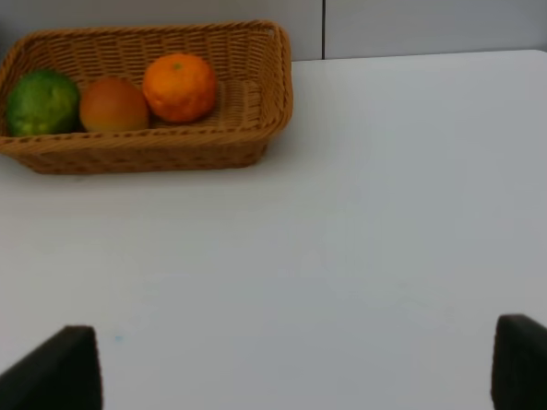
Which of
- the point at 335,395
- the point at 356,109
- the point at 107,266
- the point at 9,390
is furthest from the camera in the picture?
the point at 356,109

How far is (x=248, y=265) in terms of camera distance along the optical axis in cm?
47.3

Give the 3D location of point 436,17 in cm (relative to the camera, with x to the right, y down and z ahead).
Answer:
(18.3, -21.0, 63.0)

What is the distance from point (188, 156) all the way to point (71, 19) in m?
0.243

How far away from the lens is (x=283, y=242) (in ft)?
1.601

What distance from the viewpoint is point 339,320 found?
43.1 centimetres

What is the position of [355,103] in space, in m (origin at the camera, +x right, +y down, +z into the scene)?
(0.091, -0.112, 0.616)

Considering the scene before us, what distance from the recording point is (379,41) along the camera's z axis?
0.655 m

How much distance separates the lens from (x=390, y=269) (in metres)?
0.460

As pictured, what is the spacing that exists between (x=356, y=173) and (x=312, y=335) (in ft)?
0.598

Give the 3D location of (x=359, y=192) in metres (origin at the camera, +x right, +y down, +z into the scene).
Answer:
(0.081, -0.012, 0.523)

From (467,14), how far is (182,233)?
40.2cm

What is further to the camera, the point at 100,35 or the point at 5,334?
the point at 100,35

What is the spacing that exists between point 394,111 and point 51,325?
396 mm

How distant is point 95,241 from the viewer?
504mm

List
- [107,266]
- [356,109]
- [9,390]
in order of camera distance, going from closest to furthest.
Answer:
[9,390] < [107,266] < [356,109]

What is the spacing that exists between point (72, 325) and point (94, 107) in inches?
8.25

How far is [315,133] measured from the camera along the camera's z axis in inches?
23.09

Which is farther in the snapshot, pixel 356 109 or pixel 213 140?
pixel 356 109

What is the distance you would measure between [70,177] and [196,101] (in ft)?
0.486

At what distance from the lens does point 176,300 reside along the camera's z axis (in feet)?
1.491

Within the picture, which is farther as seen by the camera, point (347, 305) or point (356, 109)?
point (356, 109)

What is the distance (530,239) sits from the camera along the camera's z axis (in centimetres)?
47.2
